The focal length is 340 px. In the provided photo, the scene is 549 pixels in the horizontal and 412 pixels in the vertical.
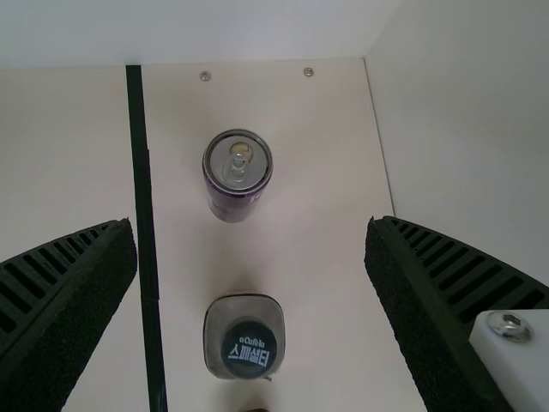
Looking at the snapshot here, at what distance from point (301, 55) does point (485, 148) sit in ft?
0.875

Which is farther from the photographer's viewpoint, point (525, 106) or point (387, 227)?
point (525, 106)

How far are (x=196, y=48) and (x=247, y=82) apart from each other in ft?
0.245

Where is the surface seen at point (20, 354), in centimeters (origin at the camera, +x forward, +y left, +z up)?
(6.2, 4.8, -2.8)

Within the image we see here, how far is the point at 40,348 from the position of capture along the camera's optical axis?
6.6cm

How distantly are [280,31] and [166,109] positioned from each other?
0.168 m

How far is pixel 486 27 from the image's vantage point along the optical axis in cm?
27.9

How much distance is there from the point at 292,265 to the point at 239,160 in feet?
0.606

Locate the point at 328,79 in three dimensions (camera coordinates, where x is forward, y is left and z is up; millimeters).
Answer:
(465, -73, 174)

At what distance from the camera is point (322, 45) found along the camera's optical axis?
0.438 meters

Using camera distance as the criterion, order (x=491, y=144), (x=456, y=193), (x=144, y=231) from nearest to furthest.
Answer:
(x=491, y=144) → (x=456, y=193) → (x=144, y=231)

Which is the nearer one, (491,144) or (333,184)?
(491,144)

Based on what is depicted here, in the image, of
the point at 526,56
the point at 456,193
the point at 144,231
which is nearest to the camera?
the point at 526,56

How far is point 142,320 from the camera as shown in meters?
0.372

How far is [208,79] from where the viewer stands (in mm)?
437

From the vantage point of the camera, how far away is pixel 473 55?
29.6cm

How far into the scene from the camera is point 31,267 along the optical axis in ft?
0.271

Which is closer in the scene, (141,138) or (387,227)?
(387,227)

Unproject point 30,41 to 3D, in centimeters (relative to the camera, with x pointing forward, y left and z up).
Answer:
(36.2, 26.6, 17.8)

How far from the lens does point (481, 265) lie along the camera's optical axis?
81 millimetres

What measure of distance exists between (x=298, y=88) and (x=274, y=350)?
1.122 ft

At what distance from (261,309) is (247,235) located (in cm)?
15.8

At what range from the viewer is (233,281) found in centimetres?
39.5
